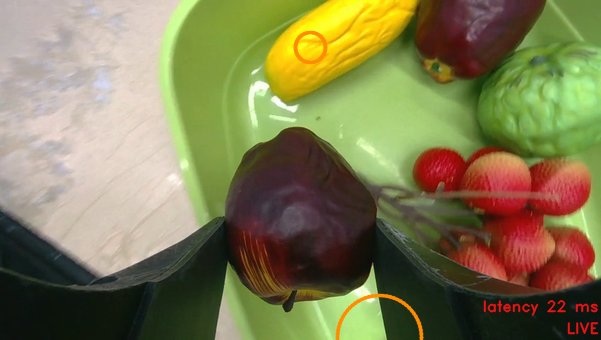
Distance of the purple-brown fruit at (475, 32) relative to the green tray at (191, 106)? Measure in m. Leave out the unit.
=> 0.175
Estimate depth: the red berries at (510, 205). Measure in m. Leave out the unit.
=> 0.185
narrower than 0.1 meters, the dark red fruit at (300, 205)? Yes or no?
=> Yes
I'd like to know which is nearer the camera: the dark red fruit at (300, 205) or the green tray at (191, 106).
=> dark red fruit
